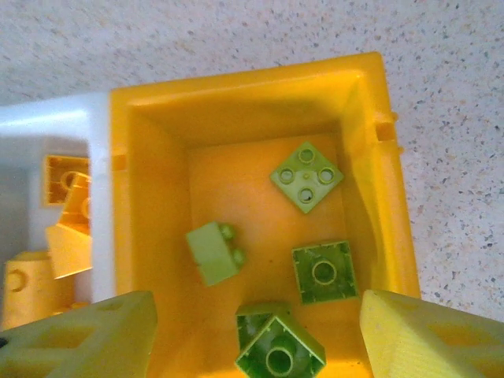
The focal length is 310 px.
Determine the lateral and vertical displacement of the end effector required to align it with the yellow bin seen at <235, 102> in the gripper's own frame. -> 1.0 centimeters left / 4.7 centimeters up.
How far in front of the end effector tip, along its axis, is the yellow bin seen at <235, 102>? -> Approx. 7.6 centimeters.
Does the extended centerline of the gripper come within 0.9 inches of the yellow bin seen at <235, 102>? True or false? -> False.
